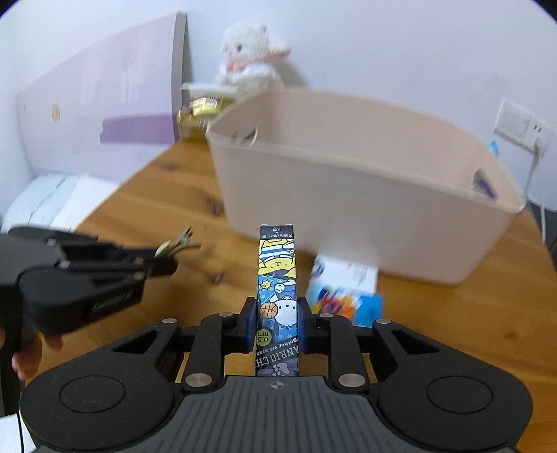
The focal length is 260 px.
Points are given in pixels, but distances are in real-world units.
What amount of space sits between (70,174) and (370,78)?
50.23 inches

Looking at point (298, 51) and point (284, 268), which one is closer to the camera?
point (284, 268)

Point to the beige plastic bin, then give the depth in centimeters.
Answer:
(366, 195), 17.1 centimeters

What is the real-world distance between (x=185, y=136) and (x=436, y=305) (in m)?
0.499

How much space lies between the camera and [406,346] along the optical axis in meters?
0.076

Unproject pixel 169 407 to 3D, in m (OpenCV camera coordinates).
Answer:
(-0.024, 0.035, 0.045)

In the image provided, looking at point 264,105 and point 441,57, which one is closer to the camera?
point 264,105

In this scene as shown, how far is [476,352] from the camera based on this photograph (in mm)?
179

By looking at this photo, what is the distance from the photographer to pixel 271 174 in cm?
18.7

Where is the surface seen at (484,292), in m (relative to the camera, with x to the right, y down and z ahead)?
(0.235, 0.056, 0.225)

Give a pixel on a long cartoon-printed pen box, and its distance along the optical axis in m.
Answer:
[277, 279], 0.137 m

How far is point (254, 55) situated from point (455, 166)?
42.1cm

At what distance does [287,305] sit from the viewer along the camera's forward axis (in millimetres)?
126

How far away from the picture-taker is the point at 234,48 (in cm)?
41.3

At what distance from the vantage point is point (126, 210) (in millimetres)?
318

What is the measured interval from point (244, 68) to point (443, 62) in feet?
1.399

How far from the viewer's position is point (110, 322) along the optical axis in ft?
0.669

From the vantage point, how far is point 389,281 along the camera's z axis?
0.240m

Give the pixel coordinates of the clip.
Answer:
(178, 244)
